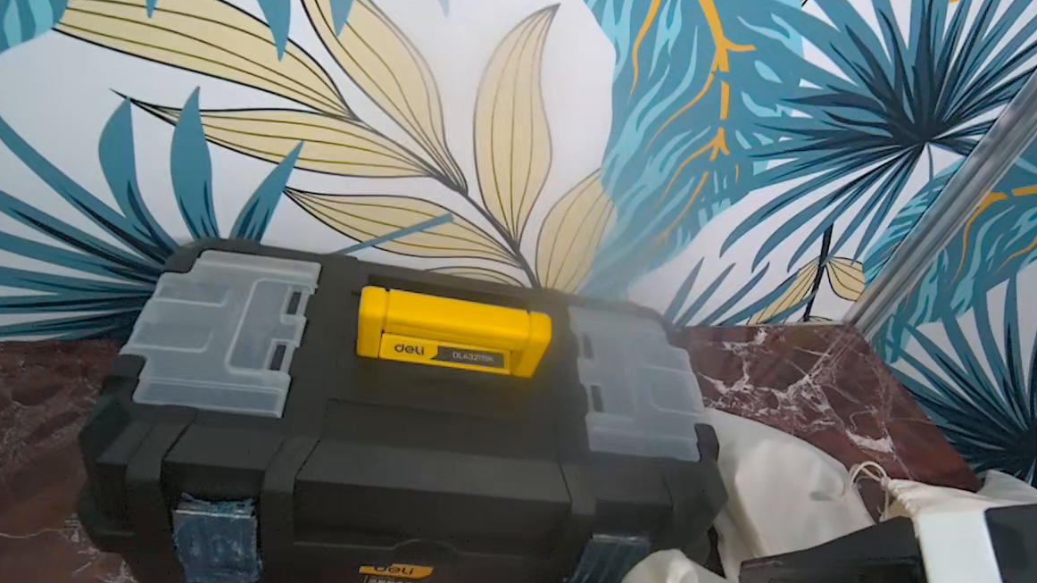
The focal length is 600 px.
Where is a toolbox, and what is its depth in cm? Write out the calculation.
Pixel: (358, 430)
Endpoints: (94, 413), (716, 442)
Size in the image = sqrt((716 - 94)^2 + (442 - 413)^2) = 623 px
Real size: about 38.8 cm
Depth = focal length * real size / size in the image = 600 * 38.8 / 623 = 37.4 cm
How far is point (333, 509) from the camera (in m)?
0.366
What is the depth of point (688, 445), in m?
0.418
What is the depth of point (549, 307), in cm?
47.8
